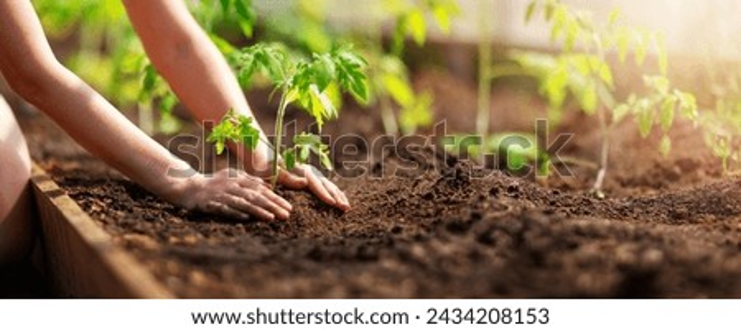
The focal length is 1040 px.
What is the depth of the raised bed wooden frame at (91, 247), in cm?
187.3
